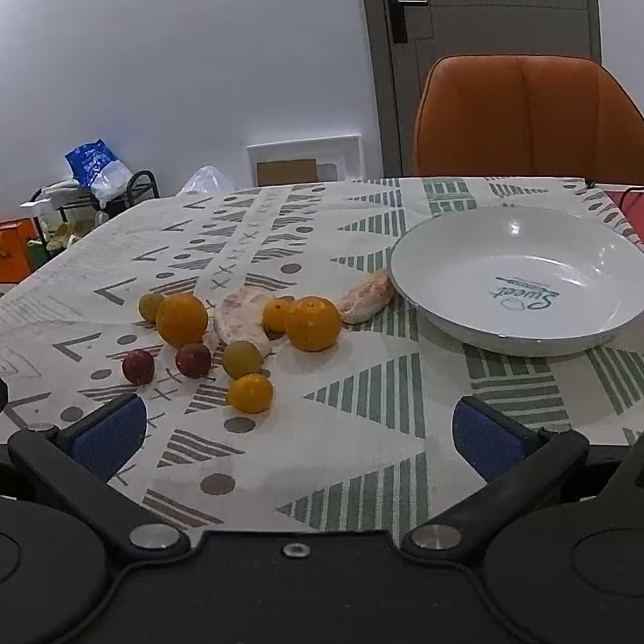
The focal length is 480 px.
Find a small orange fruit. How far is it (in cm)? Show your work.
Pixel: (249, 394)
Edge pixels: (250, 374), (250, 414)
Size in the image = 414 - 374 = 40 px
Real size ≈ 2.4 cm
Depth = focal length · real size / size in the image = 480 · 2.4 / 40 = 28.8 cm
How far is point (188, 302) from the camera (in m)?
0.357
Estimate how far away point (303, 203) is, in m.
0.601
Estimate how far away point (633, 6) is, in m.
1.030
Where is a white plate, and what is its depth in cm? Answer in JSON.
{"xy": [513, 280], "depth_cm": 36.5}
